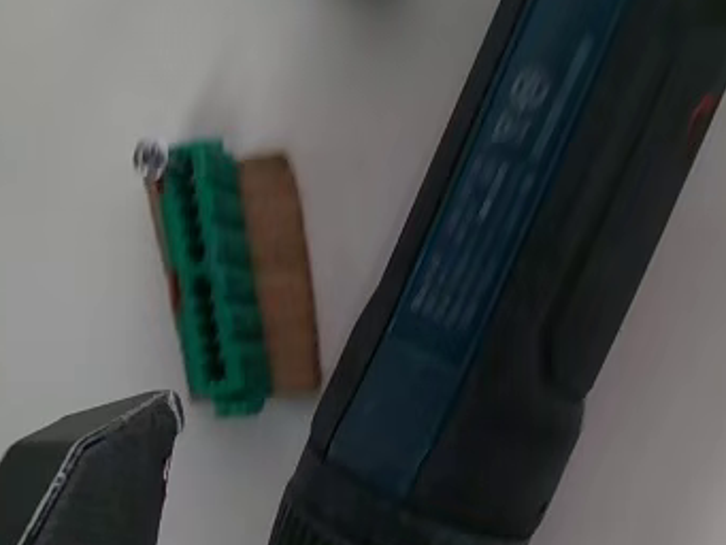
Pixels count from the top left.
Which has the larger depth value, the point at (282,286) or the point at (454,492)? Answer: the point at (282,286)
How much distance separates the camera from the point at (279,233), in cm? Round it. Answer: 15 cm
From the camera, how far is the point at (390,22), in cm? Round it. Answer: 16 cm
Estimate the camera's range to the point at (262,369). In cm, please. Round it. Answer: 15 cm
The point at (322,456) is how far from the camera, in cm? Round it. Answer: 12 cm
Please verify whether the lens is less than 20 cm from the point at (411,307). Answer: yes
